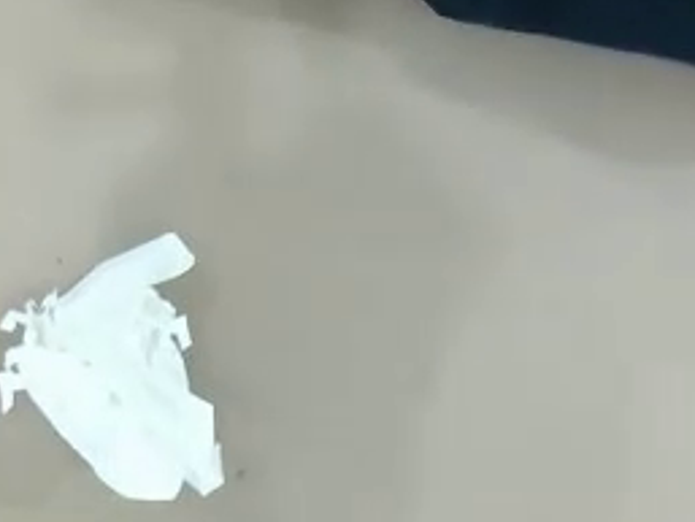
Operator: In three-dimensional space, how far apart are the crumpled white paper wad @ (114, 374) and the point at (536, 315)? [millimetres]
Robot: 135 millimetres
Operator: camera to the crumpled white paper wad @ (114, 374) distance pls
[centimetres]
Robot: That's 28.0 centimetres.
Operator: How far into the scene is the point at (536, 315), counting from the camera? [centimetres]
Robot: The point at (536, 315) sits about 31.7 centimetres away.
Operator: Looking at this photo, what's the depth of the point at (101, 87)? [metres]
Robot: Estimated at 0.282 metres.
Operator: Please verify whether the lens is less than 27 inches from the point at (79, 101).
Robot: Yes.
